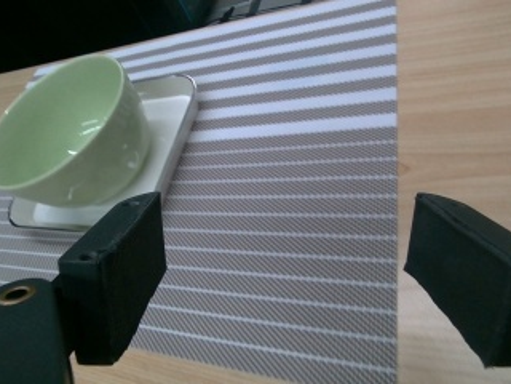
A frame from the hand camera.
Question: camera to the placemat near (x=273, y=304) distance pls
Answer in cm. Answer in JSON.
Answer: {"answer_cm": 18.8}

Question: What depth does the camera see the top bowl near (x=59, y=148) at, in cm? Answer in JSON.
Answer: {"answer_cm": 30.2}

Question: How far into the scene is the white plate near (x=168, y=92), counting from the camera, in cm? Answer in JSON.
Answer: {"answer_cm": 31.5}

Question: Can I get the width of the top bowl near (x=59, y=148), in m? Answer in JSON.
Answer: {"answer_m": 0.103}

